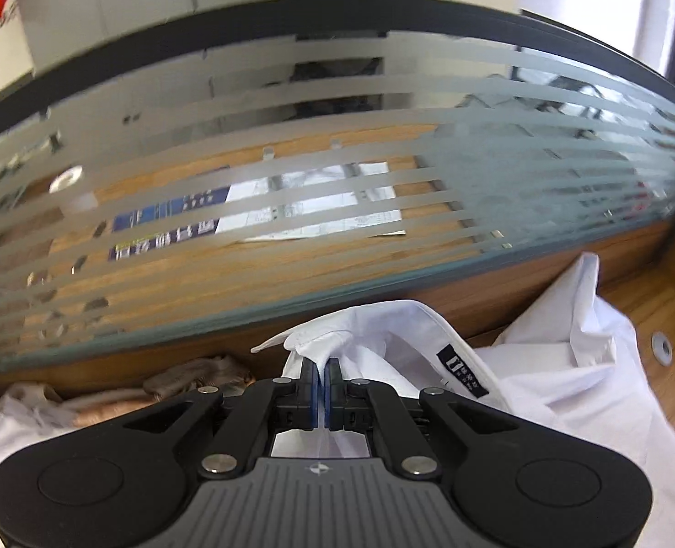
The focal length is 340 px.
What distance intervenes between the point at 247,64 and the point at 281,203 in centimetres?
8.7

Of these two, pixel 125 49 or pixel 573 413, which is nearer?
pixel 125 49

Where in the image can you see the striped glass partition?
[329,136]

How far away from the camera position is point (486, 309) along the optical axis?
0.35 metres

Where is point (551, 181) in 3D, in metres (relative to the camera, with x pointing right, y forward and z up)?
(0.186, 0.241, 0.080)

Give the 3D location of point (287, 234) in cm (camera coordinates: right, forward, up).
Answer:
(-3.2, 21.4, 2.5)

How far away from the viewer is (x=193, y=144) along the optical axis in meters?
0.15

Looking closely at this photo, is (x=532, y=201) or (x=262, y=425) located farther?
(x=532, y=201)

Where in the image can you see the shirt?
(572, 365)

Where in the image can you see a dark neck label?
[460, 374]

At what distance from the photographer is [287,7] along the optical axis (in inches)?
4.17

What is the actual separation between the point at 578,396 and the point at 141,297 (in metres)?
0.42

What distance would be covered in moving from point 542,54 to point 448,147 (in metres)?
0.09

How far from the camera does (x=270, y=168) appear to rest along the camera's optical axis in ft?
0.57

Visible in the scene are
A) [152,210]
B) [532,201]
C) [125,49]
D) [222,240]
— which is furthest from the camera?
[532,201]

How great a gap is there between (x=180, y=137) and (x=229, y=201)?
0.05m

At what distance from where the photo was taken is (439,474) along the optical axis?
5.5 cm

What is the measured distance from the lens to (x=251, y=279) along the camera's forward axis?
9.27 inches

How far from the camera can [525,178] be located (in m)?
0.23

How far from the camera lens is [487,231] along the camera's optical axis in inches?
10.51
